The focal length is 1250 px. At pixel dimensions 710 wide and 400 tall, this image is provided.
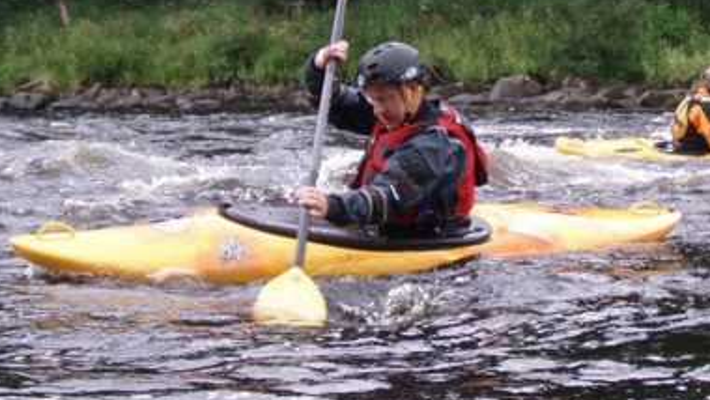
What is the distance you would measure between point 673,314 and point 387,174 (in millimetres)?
1334

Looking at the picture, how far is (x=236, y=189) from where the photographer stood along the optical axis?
29.9 ft

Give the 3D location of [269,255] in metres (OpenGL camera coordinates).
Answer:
(-0.37, -0.24, -5.45)

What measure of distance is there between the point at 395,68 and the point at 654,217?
1.97 m

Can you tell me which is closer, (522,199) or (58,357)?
(58,357)

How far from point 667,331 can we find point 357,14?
20.1 meters

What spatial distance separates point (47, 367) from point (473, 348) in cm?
140

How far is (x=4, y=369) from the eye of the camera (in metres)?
3.97

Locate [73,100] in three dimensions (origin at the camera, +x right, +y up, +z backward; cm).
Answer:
(-461, 164, -2062)

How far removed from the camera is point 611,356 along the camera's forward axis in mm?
4088

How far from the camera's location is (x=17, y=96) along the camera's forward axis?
67.5 feet

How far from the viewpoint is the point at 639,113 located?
16326 mm

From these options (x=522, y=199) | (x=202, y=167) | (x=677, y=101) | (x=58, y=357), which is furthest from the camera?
(x=677, y=101)

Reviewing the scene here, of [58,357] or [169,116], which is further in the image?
[169,116]

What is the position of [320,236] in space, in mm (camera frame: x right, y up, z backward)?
(-150, -158, -5436)

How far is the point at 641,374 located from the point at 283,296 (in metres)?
1.50

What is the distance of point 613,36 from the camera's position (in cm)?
1915

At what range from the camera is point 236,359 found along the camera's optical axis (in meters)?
4.10

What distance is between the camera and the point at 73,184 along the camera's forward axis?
31.1 feet

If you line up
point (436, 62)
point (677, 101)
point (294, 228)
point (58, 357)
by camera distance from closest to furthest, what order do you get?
point (58, 357), point (294, 228), point (677, 101), point (436, 62)

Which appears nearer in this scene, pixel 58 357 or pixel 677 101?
pixel 58 357

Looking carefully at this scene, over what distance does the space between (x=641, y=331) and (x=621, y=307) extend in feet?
1.34

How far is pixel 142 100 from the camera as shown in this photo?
67.0 ft
